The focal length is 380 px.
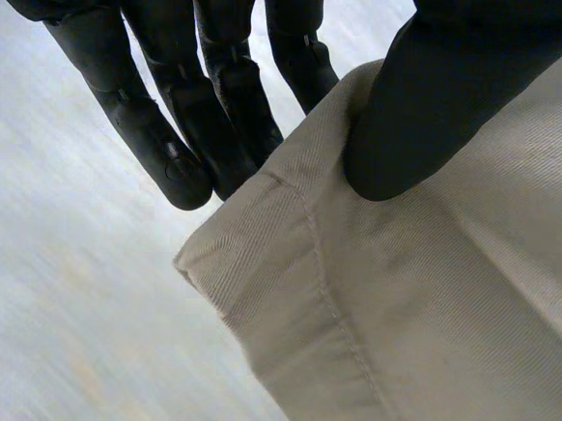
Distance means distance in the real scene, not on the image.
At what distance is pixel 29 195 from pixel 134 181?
0.534 ft

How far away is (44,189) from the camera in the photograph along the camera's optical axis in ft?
1.945

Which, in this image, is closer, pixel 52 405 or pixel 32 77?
pixel 52 405

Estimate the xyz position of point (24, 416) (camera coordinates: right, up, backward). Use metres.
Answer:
(-0.326, -0.263, -0.477)

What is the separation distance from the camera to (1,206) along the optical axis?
1.899 feet

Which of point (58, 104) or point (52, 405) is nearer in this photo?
point (52, 405)

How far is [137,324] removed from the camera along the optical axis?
51.9cm

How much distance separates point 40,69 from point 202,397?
63.4 centimetres

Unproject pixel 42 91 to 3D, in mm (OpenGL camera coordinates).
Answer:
(-422, 212, -664)

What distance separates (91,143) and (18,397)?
38.3cm

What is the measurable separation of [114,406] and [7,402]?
0.459 ft

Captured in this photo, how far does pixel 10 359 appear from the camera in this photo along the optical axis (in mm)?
501

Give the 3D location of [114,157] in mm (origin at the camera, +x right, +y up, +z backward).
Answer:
(-273, 87, -618)

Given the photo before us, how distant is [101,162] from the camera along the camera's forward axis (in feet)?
2.016

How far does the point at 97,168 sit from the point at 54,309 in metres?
0.225

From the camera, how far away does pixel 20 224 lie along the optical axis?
56.9cm

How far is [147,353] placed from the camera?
0.504m

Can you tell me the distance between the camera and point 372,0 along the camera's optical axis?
2.649 ft

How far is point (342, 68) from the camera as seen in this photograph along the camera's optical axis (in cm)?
73.1
